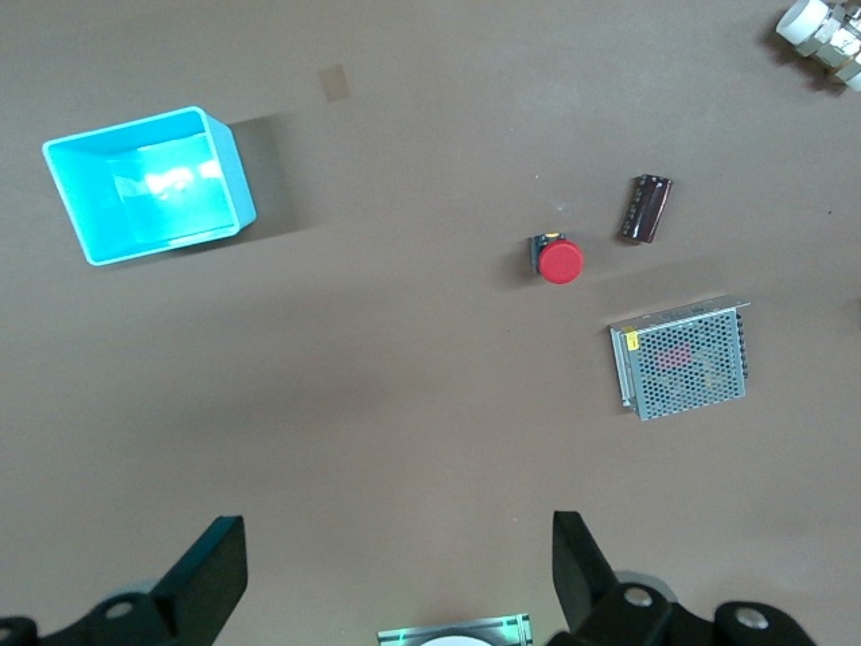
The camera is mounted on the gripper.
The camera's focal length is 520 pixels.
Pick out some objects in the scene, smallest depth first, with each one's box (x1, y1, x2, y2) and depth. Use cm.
- red push button: [538, 240, 584, 284], 45.7 cm
- blue plastic bin: [43, 106, 256, 265], 50.9 cm
- metal power supply: [609, 296, 749, 420], 52.4 cm

